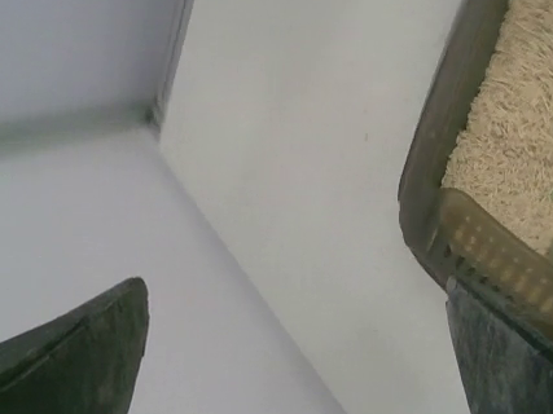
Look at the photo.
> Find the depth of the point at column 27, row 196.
From where the picture was taken, the point at column 27, row 196 is about 0.667m away.
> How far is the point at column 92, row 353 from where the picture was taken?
Measured from the camera, the point at column 92, row 353 is 0.110m away.
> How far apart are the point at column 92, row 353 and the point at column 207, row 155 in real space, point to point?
In the real scene, the point at column 92, row 353 and the point at column 207, row 155 are separated by 0.560m, point to point.
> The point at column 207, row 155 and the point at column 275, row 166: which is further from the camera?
In this photo, of the point at column 207, row 155 and the point at column 275, row 166, the more distant one is the point at column 207, row 155.
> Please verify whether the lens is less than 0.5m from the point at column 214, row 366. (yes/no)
No.
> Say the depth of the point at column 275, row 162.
The z-distance from the camera to the point at column 275, row 162 is 0.562m.
